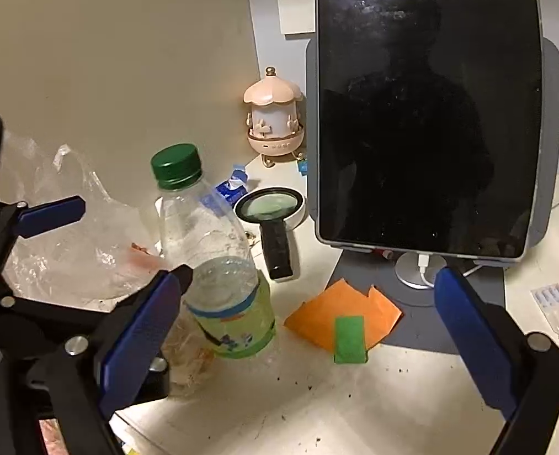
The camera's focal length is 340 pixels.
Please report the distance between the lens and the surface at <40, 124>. 306 mm.
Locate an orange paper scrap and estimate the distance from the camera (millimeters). <341, 313>, 342 mm
